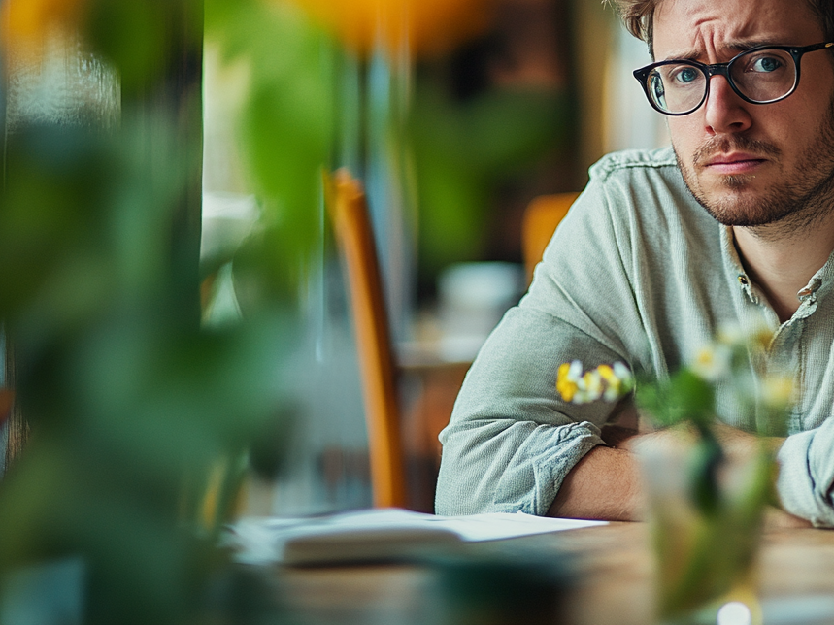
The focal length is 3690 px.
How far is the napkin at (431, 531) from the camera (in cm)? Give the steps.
Edges: (231, 546), (605, 522)
True span ≈ 22.9 cm
Span in pixels = √((605 − 231)² + (546 − 522)²) = 375 px
Depth = focal length × true span ÷ span in pixels = 3690 × 22.9 ÷ 375 = 225.3 cm
